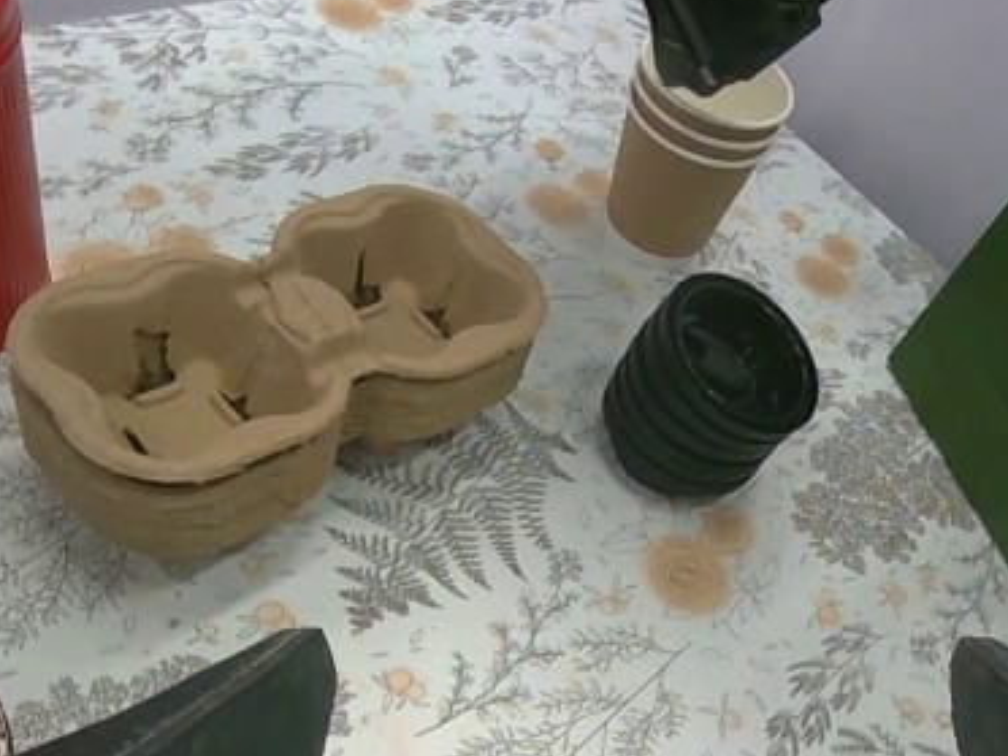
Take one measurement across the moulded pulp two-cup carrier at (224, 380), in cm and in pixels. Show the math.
Actual size ≈ 21.7 cm
Opposite edges: (34, 459), (520, 259)
Size in pixels = √((520 − 34)² + (459 − 259)²) = 526 px
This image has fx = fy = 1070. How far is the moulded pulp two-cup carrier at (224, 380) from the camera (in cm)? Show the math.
Depth = focal length × actual size ÷ size in pixels = 1070 × 21.7 ÷ 526 = 44.1 cm
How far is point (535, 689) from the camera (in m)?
0.459
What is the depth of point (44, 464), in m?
0.379
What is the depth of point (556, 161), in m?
0.678
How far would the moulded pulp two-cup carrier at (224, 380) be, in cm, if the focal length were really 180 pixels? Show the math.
Depth = focal length × actual size ÷ size in pixels = 180 × 21.7 ÷ 526 = 7.4 cm
